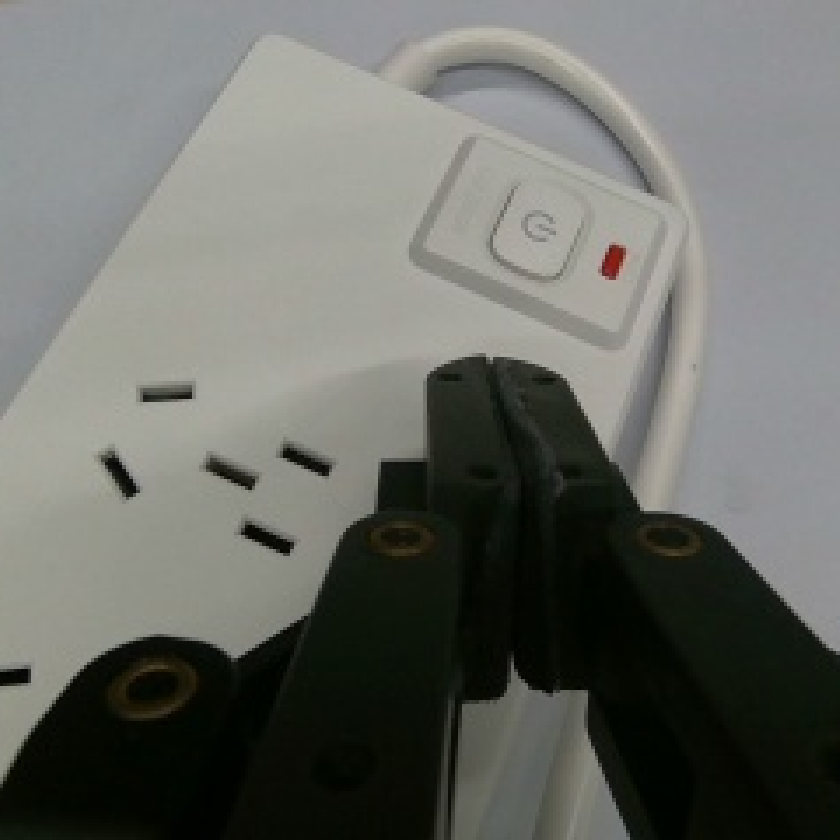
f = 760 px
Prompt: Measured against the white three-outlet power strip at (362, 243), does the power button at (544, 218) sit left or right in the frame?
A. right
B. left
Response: A

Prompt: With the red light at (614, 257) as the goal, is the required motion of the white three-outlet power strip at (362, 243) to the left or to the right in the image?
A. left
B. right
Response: B

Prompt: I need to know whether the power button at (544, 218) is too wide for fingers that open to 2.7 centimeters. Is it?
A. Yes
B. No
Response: B

